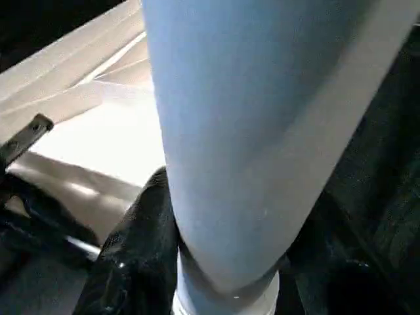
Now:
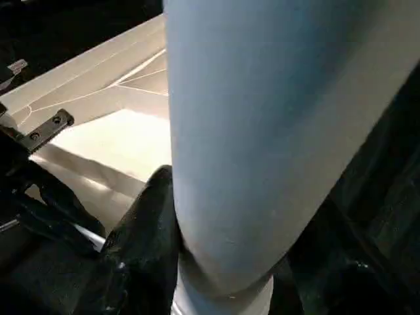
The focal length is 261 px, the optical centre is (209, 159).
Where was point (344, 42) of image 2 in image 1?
on the gripper
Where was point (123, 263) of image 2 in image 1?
on the gripper
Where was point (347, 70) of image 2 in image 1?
on the gripper
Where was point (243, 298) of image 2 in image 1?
on the gripper
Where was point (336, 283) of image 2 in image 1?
on the gripper
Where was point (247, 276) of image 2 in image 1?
on the gripper
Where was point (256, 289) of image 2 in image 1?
on the gripper
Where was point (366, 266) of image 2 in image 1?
on the gripper
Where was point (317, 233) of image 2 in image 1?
on the gripper
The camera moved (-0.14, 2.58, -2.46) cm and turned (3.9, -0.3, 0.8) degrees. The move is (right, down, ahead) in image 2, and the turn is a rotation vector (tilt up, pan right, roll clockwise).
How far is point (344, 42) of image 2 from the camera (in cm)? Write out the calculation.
Match in image 1: it moves with the camera, so can't triangulate
Estimated depth: about 3.6 cm
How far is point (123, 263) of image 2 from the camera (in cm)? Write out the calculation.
Match in image 1: it moves with the camera, so can't triangulate
Estimated depth: about 5.9 cm
